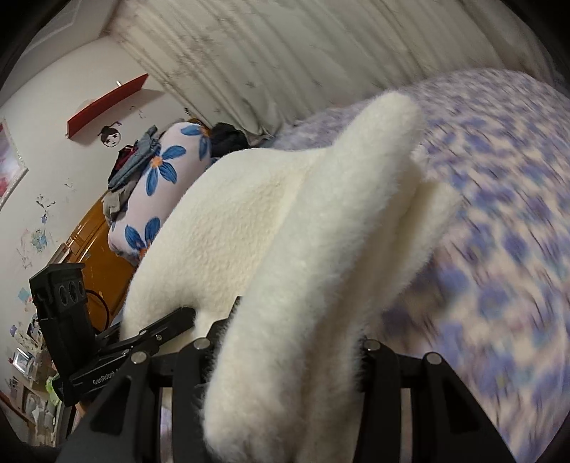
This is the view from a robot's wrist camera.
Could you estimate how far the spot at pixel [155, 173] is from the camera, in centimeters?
68.2 centimeters

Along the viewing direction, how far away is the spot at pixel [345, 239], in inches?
3.1 inches

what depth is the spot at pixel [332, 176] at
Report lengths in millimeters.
89 millimeters

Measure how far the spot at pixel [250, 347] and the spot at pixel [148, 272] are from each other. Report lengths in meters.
0.148 meters

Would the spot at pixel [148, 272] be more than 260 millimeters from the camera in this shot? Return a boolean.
False

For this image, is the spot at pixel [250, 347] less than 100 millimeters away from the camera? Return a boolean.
True

